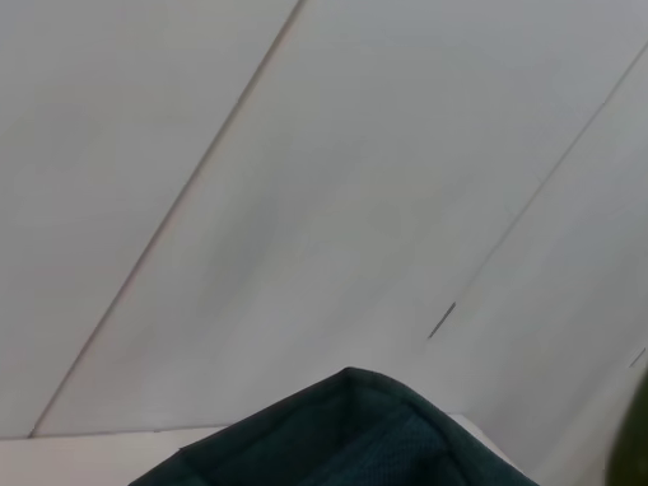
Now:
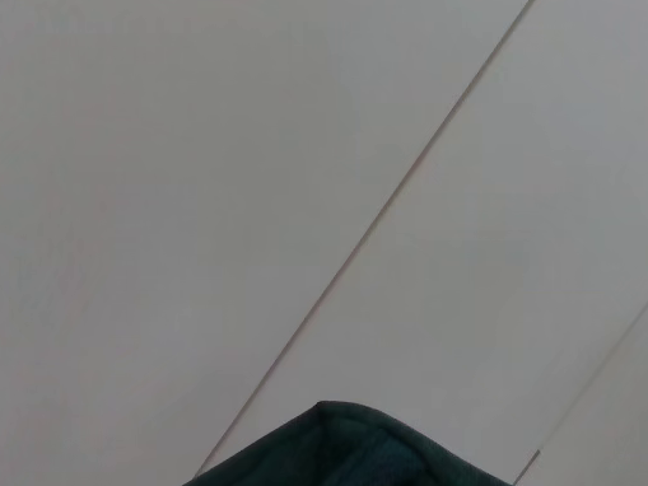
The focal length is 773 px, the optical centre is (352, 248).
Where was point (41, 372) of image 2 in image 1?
out of view
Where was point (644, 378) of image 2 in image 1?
[562, 227]
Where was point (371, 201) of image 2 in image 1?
[239, 67]
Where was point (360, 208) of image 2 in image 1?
[227, 75]
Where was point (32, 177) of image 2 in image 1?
out of view
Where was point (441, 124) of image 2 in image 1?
out of view
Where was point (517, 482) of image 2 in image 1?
[432, 336]
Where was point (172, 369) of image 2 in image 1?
[22, 267]
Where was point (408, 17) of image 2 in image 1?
out of view
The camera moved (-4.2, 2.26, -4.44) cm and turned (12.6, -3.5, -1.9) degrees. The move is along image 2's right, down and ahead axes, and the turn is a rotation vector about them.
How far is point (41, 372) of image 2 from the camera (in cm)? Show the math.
Match in image 1: out of view, so can't triangulate
Estimated depth ≈ 38.5 cm
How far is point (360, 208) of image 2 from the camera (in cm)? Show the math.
Match in image 1: (227, 75)
Lens distortion: small
Corrected for the turn = (227, 75) rotated by (-12.6, 3.5, 1.9) degrees = (280, 245)
Shift in x = 280 - 360 = -80 px
Pixels from centre = 280 - 352 = -72 px
Depth = (focal length · move right - pixels from centre · move ahead) / shift = (773 · (-4.2) - (-72) · (-4.44)) / (-80) = (-3246.6 - 319.68) / (-80) = -3566.28 / (-80) = 44.6 cm
